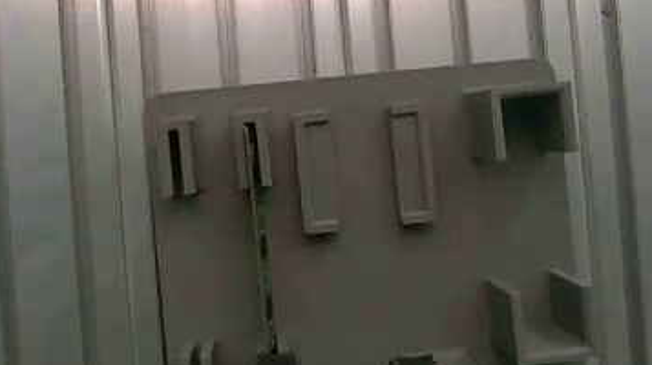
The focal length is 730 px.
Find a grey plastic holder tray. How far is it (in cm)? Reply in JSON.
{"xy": [417, 208], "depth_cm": 35.2}
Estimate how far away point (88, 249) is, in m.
0.365
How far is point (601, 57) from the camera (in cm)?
37.5
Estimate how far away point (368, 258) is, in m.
0.359
